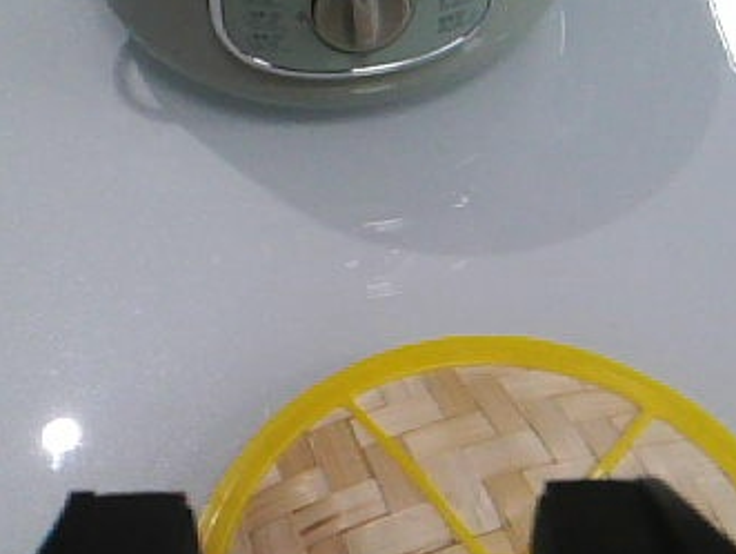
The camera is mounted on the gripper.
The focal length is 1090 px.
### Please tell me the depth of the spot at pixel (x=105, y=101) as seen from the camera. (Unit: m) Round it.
0.54 m

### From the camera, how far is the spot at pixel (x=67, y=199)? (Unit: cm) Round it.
51 cm

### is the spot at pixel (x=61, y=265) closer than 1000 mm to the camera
Yep

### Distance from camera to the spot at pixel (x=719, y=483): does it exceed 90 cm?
Nope

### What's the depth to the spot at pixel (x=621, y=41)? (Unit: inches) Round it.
22 in

